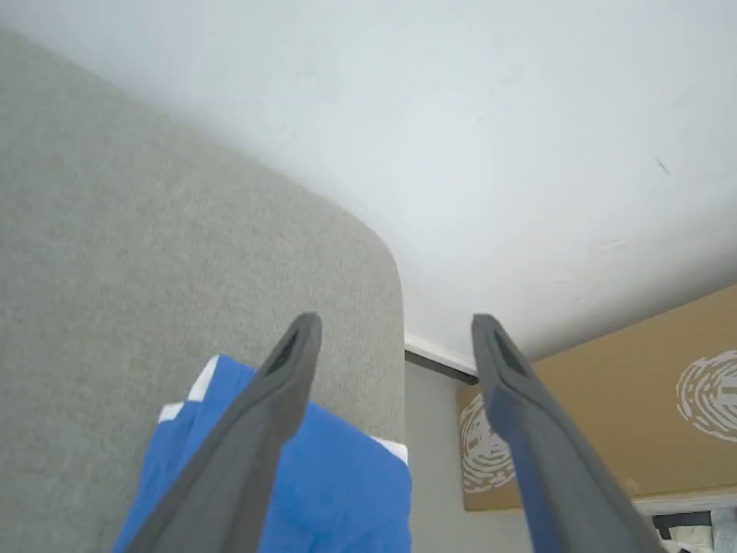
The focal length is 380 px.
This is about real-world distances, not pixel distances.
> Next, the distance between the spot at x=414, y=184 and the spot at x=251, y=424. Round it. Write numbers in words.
seventeen inches
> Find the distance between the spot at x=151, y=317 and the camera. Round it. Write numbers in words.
ten inches
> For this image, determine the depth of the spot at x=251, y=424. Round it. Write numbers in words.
three inches
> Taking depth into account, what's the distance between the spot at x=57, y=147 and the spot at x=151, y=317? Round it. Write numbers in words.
six inches
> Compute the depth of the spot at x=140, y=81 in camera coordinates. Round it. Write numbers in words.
sixteen inches
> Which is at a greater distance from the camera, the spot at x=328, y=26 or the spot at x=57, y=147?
the spot at x=328, y=26
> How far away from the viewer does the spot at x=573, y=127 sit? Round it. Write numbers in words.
sixteen inches
